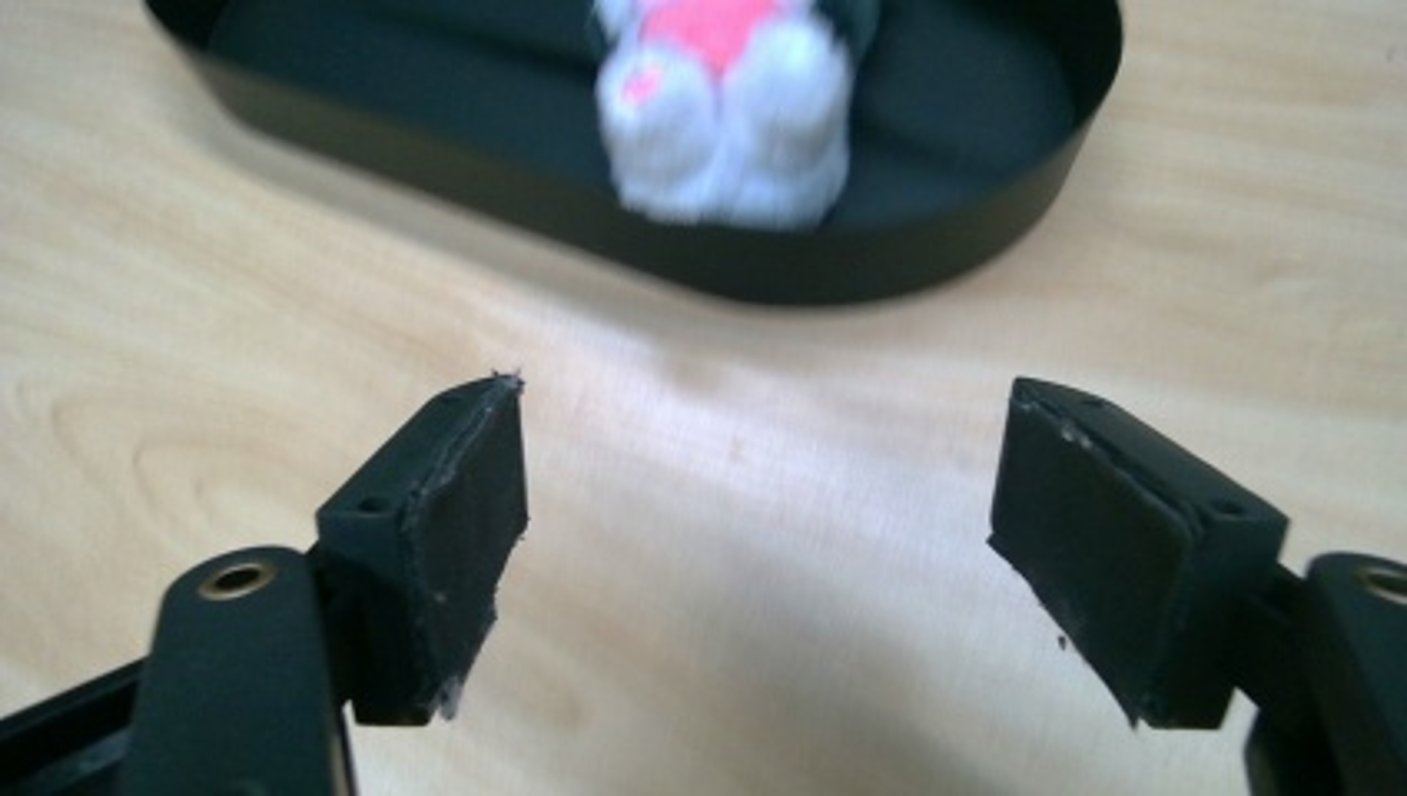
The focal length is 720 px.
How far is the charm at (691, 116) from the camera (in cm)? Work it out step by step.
Real size ≈ 5.1 cm
Edges: (598, 116), (847, 116)
Size in pixels = 847 - 598 = 249 px
Depth = focal length · real size / size in pixels = 720 · 5.1 / 249 = 14.7 cm
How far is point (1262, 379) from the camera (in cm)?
15.5
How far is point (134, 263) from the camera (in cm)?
20.1
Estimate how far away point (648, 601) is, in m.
0.14
